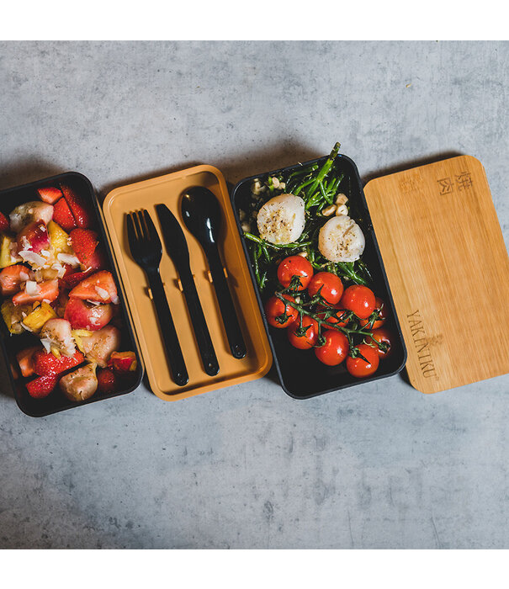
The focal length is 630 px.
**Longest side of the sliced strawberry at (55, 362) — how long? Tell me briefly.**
Taking its longest dimension, the sliced strawberry at (55, 362) measures about 39 millimeters.

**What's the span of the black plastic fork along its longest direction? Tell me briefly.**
Along its longest axis, the black plastic fork measures 144 millimeters.

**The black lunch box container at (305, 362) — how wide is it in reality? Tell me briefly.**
The width of the black lunch box container at (305, 362) is 105 millimeters.

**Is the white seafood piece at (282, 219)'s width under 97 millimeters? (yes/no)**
Yes

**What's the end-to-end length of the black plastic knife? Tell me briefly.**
End to end, the black plastic knife spans about 143 millimeters.

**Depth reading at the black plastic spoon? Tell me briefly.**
From the lens, the black plastic spoon is about 506 millimeters away.

